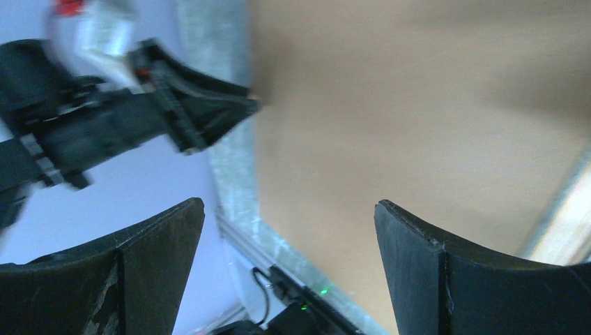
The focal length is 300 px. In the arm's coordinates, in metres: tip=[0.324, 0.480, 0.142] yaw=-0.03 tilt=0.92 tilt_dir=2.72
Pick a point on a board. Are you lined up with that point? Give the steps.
Board: at (417, 125)
Where the gripper would land, going straight down: (425, 135)
Offset right in the picture: about -0.007 m
Offset up in the picture: about 0.005 m
Picture right, in the arm's axes = (cos(yaw), sin(yaw)) = (cos(-0.03), sin(-0.03)) = (1.000, -0.030)
Picture up, in the arm's axes = (-sin(yaw), cos(yaw)) = (0.030, 1.000)
Move = offset right * picture right + offset up * picture up = -0.007 * (1.000, -0.030) + 0.005 * (0.030, 1.000) = (-0.007, 0.005) m
Goal = tip + move = (0.324, 0.480) + (-0.007, 0.005) = (0.317, 0.485) m
Distance to move = sqrt((-0.007)^2 + 0.005^2) = 0.009 m
Lined up (within 0.02 m)? 0.009 < 0.02, so yes
